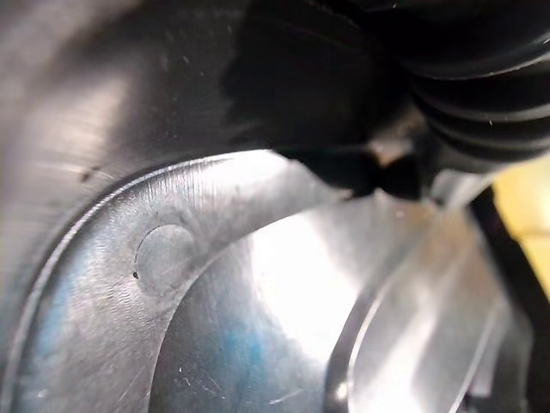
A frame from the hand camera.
Q: Need depth of pixel (181, 113) from the camera. Report lengths in inches. Leave out the unit.
A: 2.4
Q: Need depth of pixel (149, 323) from the camera. Report lengths in inches. Leave out the unit.
A: 2.5
Q: Need depth of pixel (207, 89) from the camera. Report lengths in inches. Leave out the unit.
A: 2.4
Q: Need depth of pixel (45, 180) from the camera. Report lengths in inches. Leave out the unit.
A: 2.0
Q: Need depth of pixel (174, 69) from the camera. Report lengths in inches. Leave out the unit.
A: 2.2
